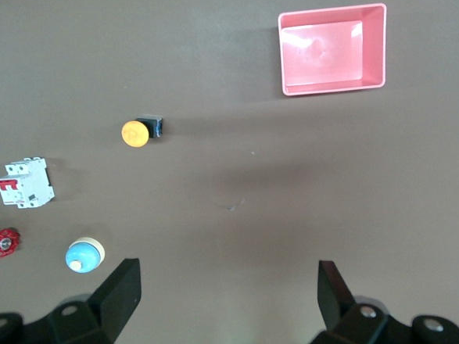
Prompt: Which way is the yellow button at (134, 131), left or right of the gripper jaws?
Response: My answer: left.

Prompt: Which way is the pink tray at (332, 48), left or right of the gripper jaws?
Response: My answer: right.

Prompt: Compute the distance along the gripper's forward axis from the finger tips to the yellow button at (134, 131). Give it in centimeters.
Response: 28.1 cm ahead.

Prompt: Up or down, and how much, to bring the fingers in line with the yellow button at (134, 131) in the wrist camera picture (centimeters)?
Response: Jog 6.6 cm up.

